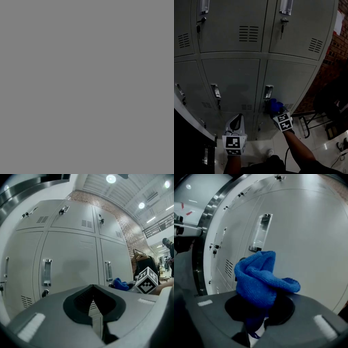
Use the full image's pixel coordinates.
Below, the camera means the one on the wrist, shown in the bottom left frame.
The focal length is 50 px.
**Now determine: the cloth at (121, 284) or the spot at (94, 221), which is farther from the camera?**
the spot at (94, 221)

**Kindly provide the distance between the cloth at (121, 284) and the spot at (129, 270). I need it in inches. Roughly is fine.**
7 inches

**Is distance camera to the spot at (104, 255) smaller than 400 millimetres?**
yes

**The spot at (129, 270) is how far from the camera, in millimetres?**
305 millimetres

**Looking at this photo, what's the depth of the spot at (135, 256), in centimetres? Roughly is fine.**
77 centimetres

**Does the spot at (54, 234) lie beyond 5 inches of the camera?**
yes

